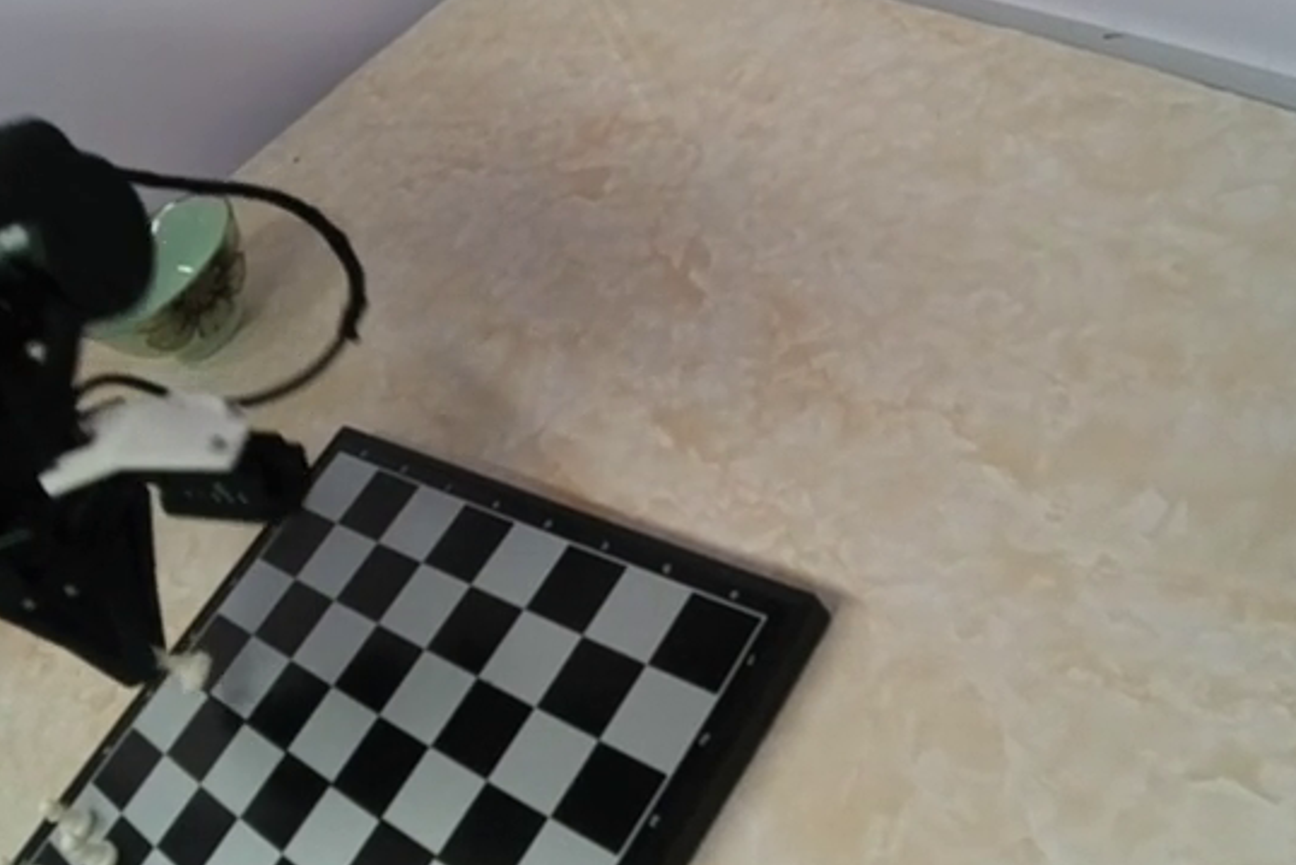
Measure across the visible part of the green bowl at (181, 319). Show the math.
Real size ≈ 9.8 cm
Edge pixels: (148, 356), (230, 211)
Size in the image = √((230 − 148)² + (356 − 211)²) = 167 px
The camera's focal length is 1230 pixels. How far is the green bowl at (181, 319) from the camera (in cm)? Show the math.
Depth = focal length × real size / size in the image = 1230 × 9.8 / 167 = 72.2 cm
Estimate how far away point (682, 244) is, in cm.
60.6
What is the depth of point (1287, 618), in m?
0.354
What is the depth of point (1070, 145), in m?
0.536
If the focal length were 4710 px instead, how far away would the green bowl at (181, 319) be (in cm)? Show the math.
Depth = focal length × real size / size in the image = 4710 × 9.8 / 167 = 276.4 cm
